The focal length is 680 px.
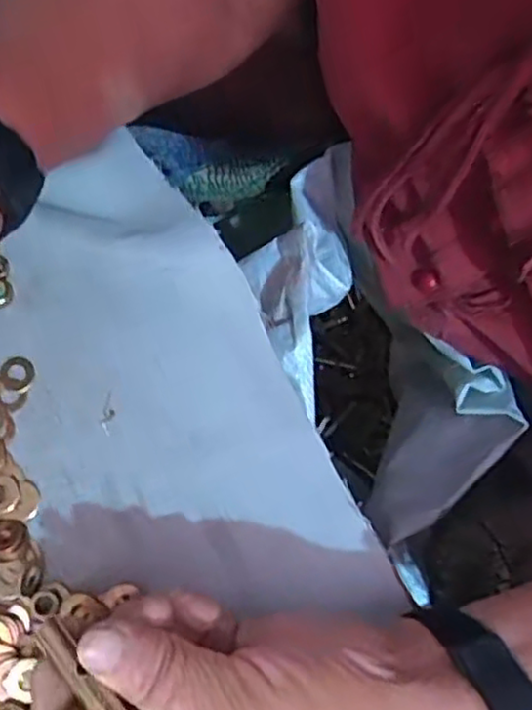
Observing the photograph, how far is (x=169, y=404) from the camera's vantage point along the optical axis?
0.994 ft

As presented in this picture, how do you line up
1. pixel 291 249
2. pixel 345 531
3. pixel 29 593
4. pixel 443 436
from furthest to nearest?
pixel 443 436 → pixel 291 249 → pixel 345 531 → pixel 29 593

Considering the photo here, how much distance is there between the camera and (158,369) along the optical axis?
306 mm

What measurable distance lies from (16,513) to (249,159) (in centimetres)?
28.7

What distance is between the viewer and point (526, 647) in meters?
0.25

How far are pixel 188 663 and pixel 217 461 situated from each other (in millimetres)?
104

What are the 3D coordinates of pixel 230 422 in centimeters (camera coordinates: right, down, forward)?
(-1.7, 3.1, 30.6)

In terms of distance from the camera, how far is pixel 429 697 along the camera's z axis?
0.715 feet

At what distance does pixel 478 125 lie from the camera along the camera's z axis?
0.907 ft

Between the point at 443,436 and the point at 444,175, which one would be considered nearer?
the point at 444,175

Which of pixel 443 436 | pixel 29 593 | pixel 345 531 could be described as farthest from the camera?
pixel 443 436

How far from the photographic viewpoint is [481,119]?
274 millimetres

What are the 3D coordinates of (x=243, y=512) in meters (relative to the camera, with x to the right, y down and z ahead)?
(-0.011, 0.070, 0.297)

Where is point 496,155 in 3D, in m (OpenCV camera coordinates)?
(0.090, -0.079, 0.287)

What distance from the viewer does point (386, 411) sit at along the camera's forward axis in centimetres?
67.0

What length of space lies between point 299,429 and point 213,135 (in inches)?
8.58

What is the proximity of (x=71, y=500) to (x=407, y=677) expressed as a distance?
15.2 centimetres

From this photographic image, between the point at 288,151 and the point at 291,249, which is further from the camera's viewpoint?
the point at 288,151

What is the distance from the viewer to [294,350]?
0.37m

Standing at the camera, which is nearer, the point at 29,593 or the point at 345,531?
the point at 29,593

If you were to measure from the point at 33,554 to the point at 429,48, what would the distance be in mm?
261

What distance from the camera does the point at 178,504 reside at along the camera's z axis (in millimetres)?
294

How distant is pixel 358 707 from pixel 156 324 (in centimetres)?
17.6
